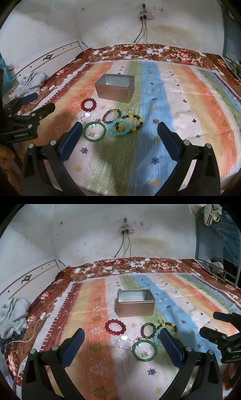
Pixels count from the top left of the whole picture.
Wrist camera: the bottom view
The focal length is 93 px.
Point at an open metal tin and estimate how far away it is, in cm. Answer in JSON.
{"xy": [135, 304], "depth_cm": 33.4}
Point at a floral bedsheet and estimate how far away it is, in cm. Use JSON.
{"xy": [158, 264], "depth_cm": 96.1}
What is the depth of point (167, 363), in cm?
19.1
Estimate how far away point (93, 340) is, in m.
0.27
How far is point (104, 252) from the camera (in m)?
1.02
